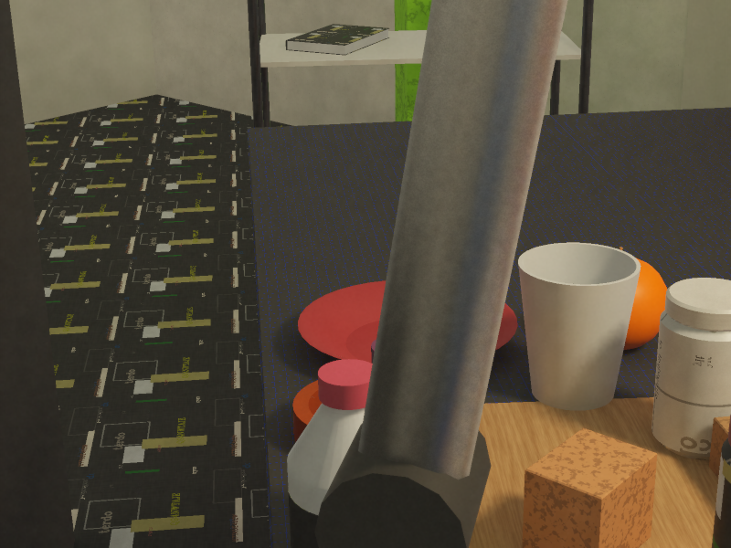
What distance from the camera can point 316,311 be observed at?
1.026 m

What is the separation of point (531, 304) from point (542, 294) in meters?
0.017

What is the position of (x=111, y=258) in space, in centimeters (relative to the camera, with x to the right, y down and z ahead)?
(-62.8, -3.9, 303.9)

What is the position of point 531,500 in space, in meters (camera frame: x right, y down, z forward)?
(0.096, 0.131, 0.712)

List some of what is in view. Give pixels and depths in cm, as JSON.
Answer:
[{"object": "box", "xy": [589, 495], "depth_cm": 68.3}]

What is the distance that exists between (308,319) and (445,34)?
61.2cm

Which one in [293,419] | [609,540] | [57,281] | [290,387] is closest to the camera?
[609,540]

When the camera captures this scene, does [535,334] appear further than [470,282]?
Yes

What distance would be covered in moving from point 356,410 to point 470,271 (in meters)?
0.178

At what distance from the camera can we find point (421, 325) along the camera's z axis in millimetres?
450

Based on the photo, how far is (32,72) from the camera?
426.6 centimetres

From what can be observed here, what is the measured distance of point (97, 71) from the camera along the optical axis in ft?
14.641

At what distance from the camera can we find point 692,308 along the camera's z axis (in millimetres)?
794

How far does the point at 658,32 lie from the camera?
3.165 meters

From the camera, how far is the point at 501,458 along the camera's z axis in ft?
2.740

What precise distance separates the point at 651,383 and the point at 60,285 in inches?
84.60

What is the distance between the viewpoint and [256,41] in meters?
2.188

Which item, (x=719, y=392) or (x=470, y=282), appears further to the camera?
(x=719, y=392)
